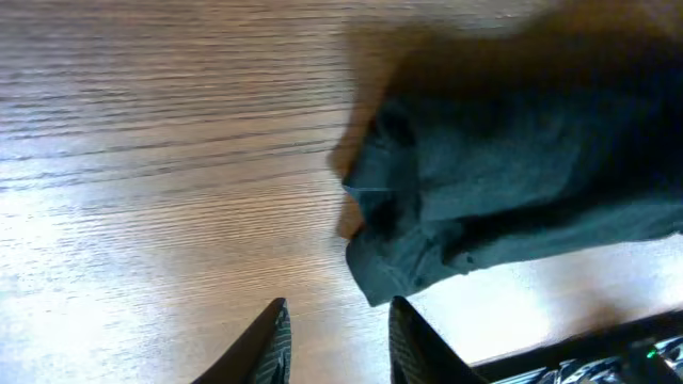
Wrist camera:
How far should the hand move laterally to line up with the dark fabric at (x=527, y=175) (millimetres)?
70 to the right

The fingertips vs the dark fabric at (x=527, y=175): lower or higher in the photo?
lower

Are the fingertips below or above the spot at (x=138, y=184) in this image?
below

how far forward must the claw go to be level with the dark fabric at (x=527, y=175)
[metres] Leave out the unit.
0.047

